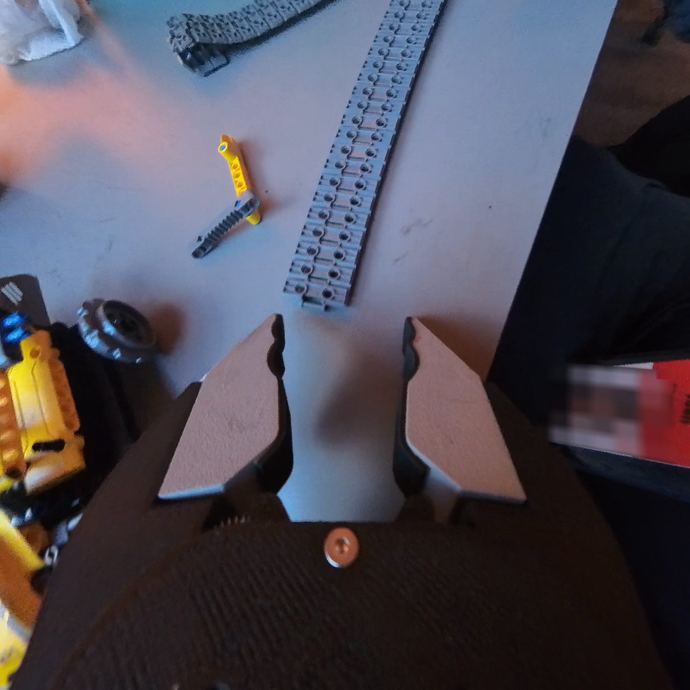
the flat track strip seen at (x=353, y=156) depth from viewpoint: 18.2 centimeters.
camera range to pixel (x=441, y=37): 20.5 centimeters.
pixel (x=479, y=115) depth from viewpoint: 18.3 centimeters.
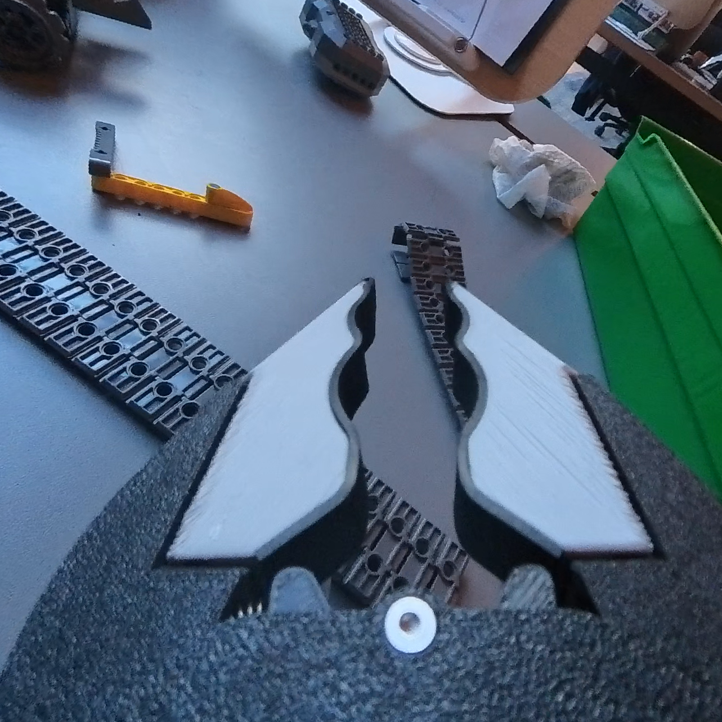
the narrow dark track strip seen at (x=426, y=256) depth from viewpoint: 25.9 centimeters.
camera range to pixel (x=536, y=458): 7.5 centimeters.
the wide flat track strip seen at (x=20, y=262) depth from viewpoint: 18.4 centimeters.
